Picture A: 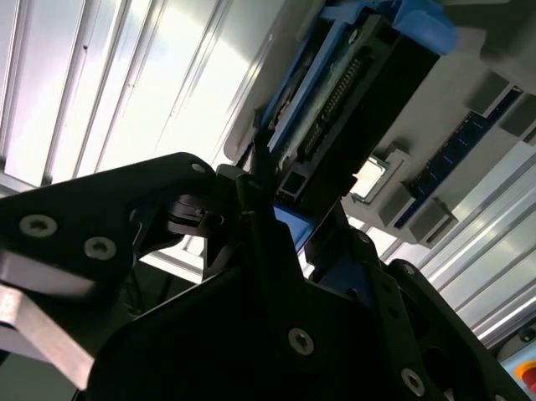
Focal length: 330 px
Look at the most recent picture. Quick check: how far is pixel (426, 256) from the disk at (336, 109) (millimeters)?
283 mm

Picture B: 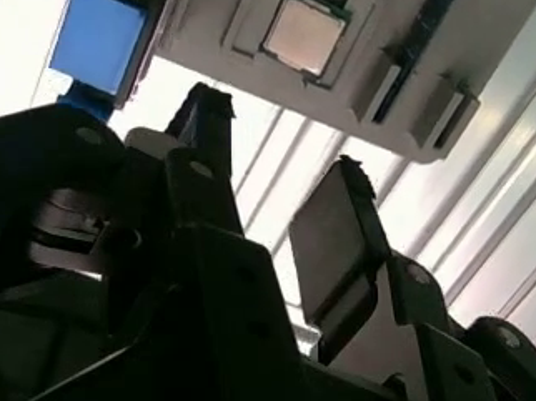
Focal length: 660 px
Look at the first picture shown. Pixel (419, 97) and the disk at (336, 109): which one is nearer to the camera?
the disk at (336, 109)

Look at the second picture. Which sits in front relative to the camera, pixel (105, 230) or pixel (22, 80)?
pixel (105, 230)

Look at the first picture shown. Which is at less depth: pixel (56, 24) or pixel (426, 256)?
pixel (56, 24)

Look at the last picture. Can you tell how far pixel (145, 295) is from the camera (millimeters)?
97 mm

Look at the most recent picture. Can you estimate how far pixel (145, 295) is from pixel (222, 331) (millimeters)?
23 mm

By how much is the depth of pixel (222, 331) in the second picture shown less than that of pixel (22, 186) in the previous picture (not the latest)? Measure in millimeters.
224 mm

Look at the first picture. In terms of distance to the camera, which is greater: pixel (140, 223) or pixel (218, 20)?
pixel (218, 20)

